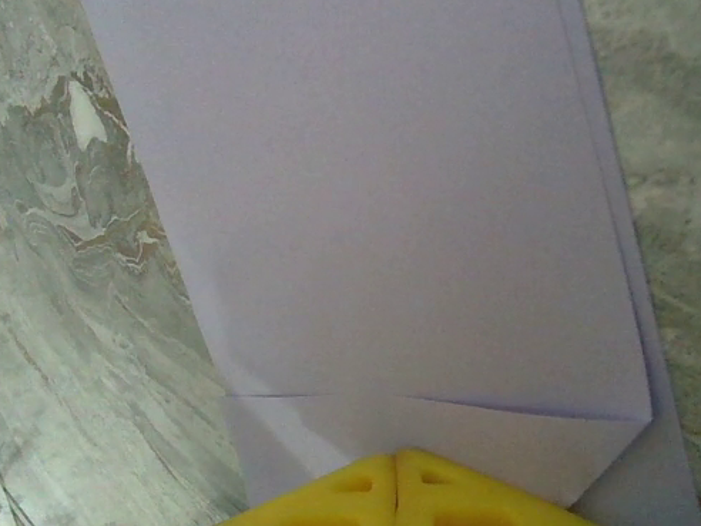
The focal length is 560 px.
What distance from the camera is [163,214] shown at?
13.4 centimetres

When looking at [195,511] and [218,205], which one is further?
[195,511]

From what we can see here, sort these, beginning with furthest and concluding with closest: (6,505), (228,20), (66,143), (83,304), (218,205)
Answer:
1. (6,505)
2. (83,304)
3. (66,143)
4. (218,205)
5. (228,20)

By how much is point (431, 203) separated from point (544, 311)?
20 millimetres

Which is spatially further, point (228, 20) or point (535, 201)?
point (228, 20)

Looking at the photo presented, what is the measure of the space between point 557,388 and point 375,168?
3.8cm

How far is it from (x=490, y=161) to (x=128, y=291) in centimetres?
13.1

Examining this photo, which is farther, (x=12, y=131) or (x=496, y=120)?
(x=12, y=131)

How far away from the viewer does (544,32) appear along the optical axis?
0.182ft

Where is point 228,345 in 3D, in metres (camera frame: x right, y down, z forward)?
(-0.028, 0.019, 0.129)

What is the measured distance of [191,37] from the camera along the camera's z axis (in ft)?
0.340

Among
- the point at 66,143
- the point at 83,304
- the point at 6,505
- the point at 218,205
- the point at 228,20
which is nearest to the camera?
the point at 228,20

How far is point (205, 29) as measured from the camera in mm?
100

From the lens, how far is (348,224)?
0.087 metres

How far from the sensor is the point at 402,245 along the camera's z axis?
80 millimetres

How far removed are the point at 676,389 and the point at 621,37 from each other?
1.42 inches

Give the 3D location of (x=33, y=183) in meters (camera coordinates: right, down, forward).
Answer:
(-0.111, -0.028, 0.203)

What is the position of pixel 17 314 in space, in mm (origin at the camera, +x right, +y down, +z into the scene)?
(-169, 26, 294)

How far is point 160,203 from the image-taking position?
0.133 metres

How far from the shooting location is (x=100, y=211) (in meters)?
0.164

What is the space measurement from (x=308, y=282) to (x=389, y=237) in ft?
0.077

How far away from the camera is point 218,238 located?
4.65 inches
